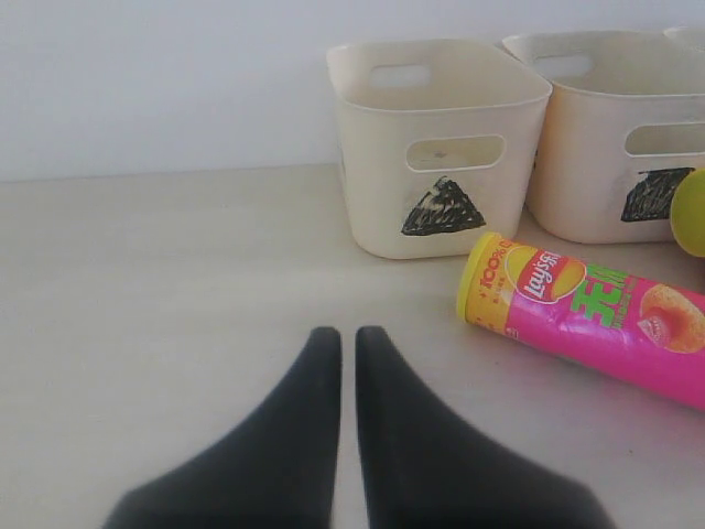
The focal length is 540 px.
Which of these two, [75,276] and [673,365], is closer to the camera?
[673,365]

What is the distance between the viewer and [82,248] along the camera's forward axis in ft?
1.737

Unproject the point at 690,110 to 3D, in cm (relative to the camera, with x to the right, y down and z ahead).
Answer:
(25.5, -9.7, 41.1)

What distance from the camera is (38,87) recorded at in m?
0.615

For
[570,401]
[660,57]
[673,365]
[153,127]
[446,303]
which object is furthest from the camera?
[153,127]

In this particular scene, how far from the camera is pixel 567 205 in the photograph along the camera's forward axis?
1.595 feet

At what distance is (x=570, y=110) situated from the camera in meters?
0.439

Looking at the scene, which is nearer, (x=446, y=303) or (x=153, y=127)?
(x=446, y=303)

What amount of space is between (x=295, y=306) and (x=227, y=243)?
12.9cm

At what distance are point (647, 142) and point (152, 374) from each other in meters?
0.455

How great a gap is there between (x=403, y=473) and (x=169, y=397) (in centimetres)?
33.5

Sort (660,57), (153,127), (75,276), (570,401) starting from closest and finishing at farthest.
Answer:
(570,401)
(75,276)
(660,57)
(153,127)

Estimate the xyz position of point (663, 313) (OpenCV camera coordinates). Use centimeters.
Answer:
(17.8, 4.2, 31.2)

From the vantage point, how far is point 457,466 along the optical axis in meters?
0.063

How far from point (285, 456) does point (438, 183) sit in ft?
1.285

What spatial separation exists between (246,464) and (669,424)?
0.349 metres

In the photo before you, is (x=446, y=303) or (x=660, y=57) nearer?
(x=446, y=303)

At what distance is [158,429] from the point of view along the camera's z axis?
0.339 meters

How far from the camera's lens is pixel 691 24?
2.085 ft

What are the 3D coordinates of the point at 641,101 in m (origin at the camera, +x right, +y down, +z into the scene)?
(0.216, -0.102, 0.406)

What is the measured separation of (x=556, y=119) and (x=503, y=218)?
0.303 feet

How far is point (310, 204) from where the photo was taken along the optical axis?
597mm

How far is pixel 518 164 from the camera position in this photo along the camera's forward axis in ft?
1.459
